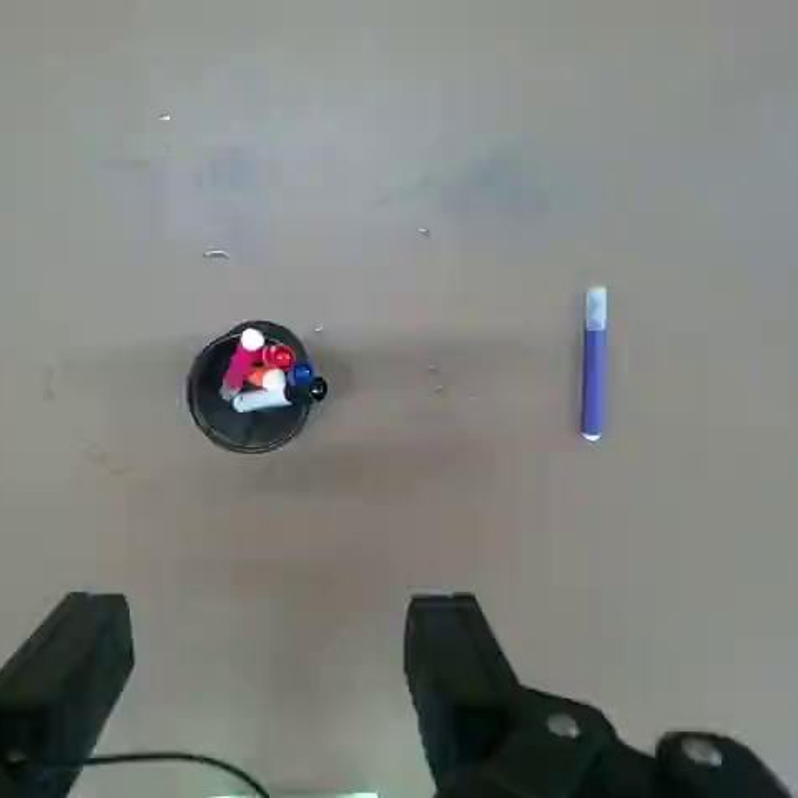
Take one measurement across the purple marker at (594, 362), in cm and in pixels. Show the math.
Physical span ~ 13.4 cm
Edge pixels: (594, 286), (594, 441)
Span in pixels = 441 - 286 = 155 px
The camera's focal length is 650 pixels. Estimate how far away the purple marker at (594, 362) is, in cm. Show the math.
Distance = focal length * physical span / span in pixels = 650 * 13.4 / 155 = 56.2 cm
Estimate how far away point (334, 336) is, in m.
0.55
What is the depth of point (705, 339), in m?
0.55
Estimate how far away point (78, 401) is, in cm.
56.3
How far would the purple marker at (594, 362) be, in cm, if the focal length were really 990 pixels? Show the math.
Distance = focal length * physical span / span in pixels = 990 * 13.4 / 155 = 85.6 cm
